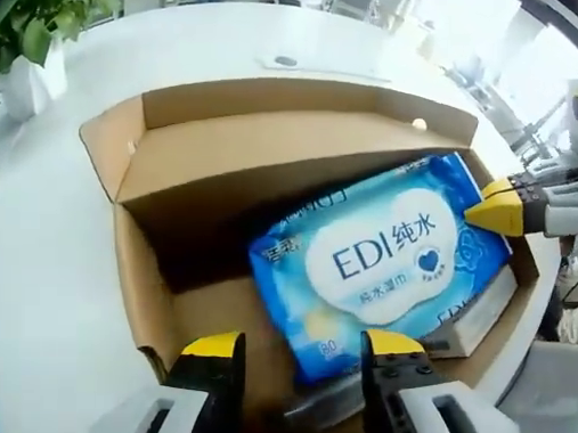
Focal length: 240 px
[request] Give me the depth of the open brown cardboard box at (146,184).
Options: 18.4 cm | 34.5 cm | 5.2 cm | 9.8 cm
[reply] 9.8 cm
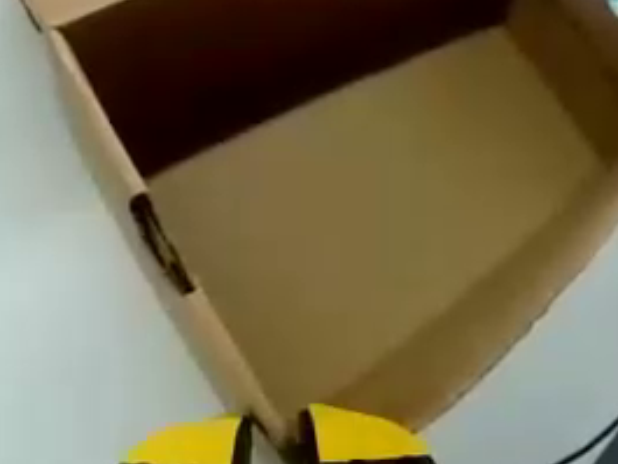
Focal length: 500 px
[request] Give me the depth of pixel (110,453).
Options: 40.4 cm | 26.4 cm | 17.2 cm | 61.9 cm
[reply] 17.2 cm
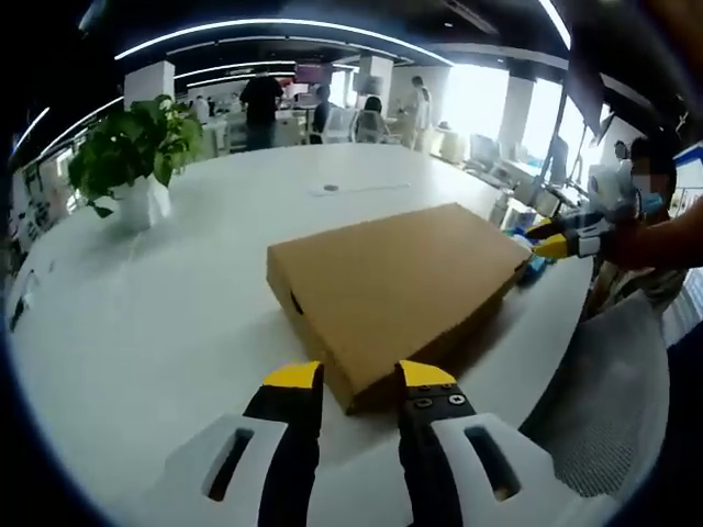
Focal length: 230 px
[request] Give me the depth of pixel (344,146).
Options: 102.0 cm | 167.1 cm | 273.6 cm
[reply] 102.0 cm
